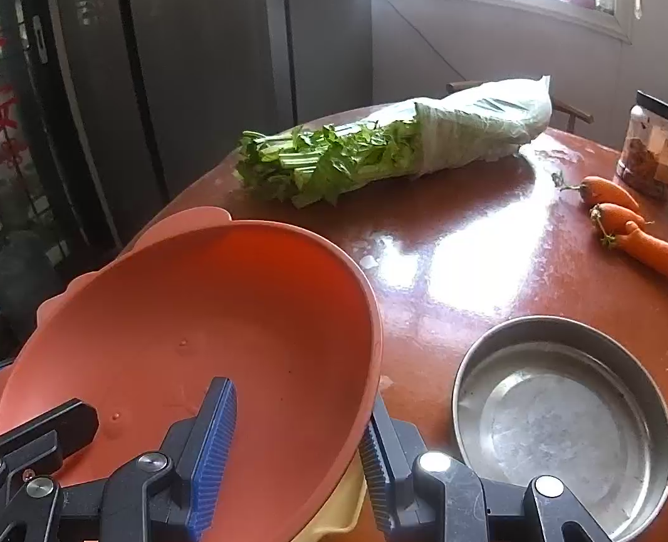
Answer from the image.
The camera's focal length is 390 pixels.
the pale yellow bowl at <336, 514> camera distance: 117 millimeters
the worktop at <480, 248> distance to camera: 294 millimeters
pixel <408, 237> depth: 302 millimeters
distance camera to pixel <417, 346>: 217 millimeters
sensor-to-pixel <190, 338> distance: 149 millimeters
estimated depth of pixel <532, 355>: 201 millimeters
